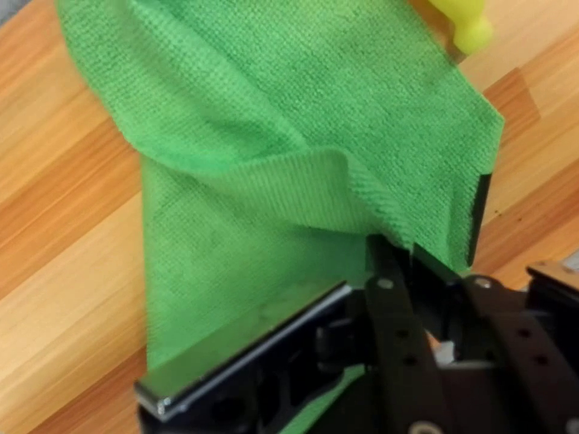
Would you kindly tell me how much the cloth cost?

I'm sorry, but the photo doesn't show the cloth's price, so I can't tell.

What's the distance to the towel near (295,187) from the camera position (mm)? Return JSON.

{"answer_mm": 168}

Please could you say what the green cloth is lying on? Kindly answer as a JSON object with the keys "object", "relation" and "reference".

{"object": "green cloth", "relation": "on", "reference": "wooden surface"}

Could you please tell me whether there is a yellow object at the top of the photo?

Yes, part of a bright yellow object is visible near the top right.

